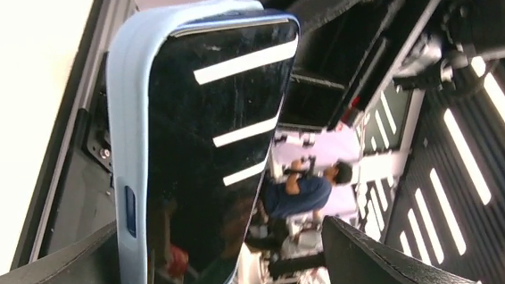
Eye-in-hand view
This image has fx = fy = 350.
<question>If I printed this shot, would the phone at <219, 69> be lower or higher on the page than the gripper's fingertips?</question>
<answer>Higher.</answer>
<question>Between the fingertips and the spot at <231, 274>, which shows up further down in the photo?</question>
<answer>The spot at <231, 274>.</answer>
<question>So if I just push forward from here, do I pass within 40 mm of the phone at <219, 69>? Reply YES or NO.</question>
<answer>NO.</answer>
